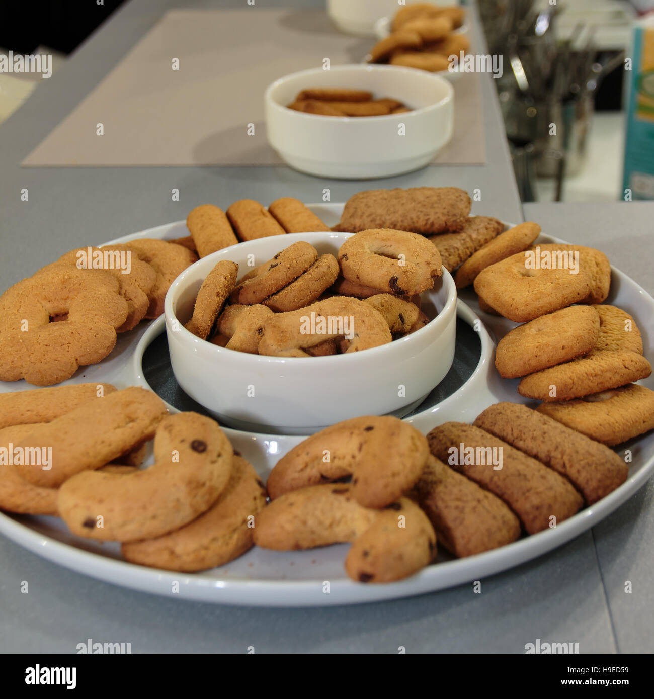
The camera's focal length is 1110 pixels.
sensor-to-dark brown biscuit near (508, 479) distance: 42.0 cm
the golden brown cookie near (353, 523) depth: 40.1 cm
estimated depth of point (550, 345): 47.9 cm
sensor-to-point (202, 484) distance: 40.4 cm
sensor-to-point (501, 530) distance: 40.2 cm
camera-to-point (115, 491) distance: 40.0 cm
